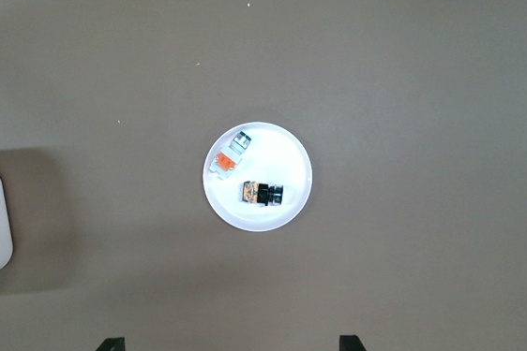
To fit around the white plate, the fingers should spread 181 mm.
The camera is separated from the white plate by 623 mm.
